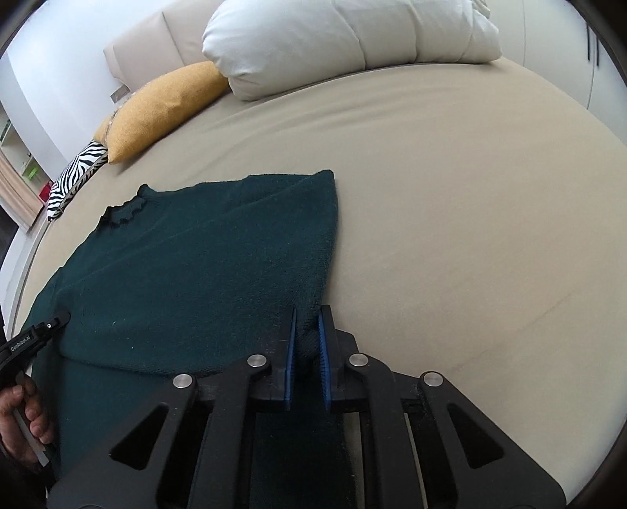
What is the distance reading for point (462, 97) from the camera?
23.0 centimetres

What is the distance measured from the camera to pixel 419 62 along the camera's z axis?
31.1cm

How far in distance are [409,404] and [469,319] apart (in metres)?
0.08

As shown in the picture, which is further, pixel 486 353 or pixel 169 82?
pixel 169 82

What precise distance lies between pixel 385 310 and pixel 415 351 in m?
0.03

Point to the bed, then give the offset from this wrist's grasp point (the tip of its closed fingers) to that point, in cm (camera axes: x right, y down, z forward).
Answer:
[451, 196], offset (10.8, -7.8, 2.6)

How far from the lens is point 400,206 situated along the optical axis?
16.2 cm

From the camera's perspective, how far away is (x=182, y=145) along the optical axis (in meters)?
0.33

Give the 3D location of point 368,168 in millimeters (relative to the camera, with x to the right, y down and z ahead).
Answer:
(52, -69, 189)

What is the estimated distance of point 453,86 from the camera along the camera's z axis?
24.8 cm

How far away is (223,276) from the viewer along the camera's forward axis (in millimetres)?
160

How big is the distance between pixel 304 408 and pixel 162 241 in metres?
0.19

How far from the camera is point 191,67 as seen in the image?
0.41 metres

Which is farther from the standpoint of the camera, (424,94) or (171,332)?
(424,94)

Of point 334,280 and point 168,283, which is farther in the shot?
point 168,283

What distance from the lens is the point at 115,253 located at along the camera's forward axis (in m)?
0.22

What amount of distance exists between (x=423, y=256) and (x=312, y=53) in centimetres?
33.7

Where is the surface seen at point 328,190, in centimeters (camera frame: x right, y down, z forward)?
(1.6, -4.7, 17.9)
